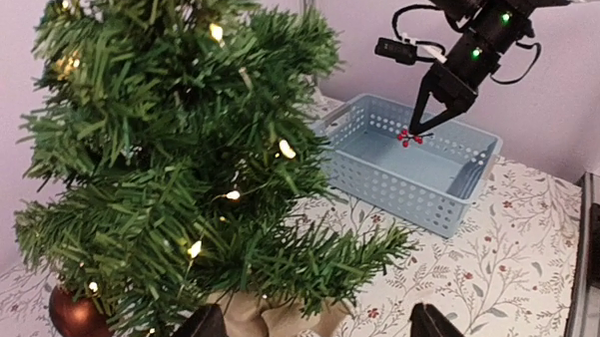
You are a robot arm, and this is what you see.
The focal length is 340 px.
Question: If the gripper's shell got scuffed by the tree @ (172, 132), which side, right or left in the camera's view, would the scuff most likely be on? Format: JSON
Answer: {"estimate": "left"}

Question: Is the statement 'the tree @ (172, 132) is to the left of the gripper, as the camera sees it' true or false? Format: JSON
Answer: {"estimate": "true"}

Question: If the photo were a map with north at the top, would the beige fleece bow-shaped ornament @ (256, 323) be north of the tree @ (172, 132)? Format: JSON
Answer: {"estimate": "no"}

